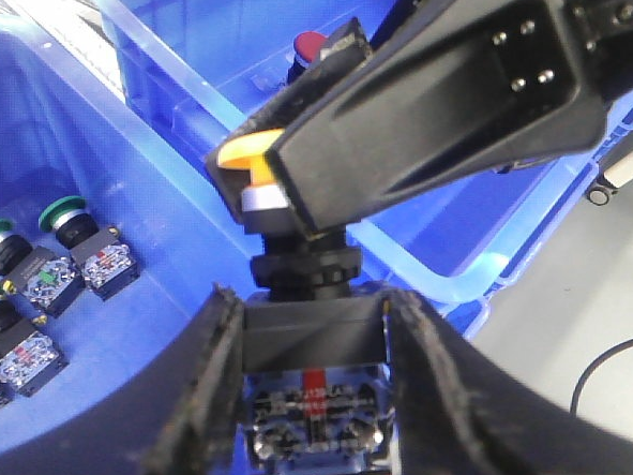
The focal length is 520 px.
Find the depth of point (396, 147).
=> Approximately 106 millimetres.
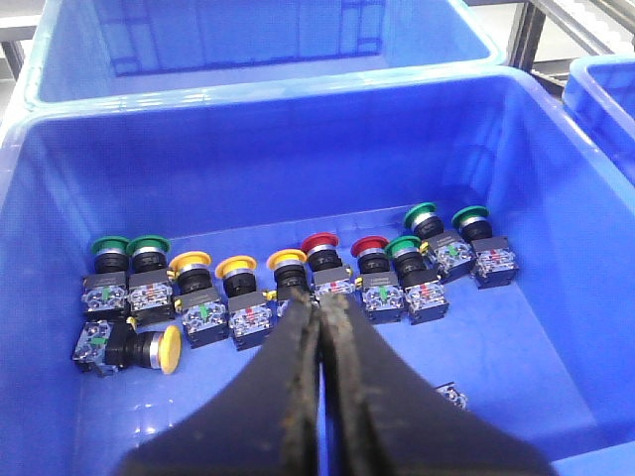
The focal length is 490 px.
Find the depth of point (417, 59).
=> Approximately 617 millimetres.
